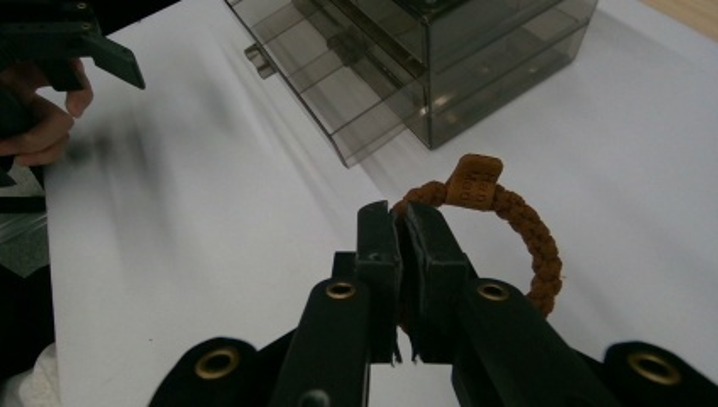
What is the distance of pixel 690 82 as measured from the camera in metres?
0.25

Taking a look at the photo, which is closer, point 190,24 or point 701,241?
point 701,241

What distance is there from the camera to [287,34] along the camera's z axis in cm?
36.1

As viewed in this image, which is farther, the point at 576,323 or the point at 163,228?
the point at 163,228

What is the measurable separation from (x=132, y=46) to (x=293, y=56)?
199 mm

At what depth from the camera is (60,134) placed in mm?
289

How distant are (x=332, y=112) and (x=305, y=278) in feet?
0.45

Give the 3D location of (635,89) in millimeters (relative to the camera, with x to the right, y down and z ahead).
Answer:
(192, -79, 253)

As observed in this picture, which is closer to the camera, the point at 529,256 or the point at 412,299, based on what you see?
the point at 412,299

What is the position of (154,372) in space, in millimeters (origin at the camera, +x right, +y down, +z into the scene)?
(-128, 106, 230)

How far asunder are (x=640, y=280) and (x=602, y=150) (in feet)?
0.28

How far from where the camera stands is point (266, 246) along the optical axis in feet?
0.84

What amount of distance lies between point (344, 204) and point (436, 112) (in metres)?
0.09

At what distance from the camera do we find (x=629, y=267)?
200 mm

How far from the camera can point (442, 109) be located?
0.23 meters

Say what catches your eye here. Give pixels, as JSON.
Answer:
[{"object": "orange-brown braided bracelet", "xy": [517, 224]}]

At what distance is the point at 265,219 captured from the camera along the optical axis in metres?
0.27

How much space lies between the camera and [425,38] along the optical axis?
18.3 cm
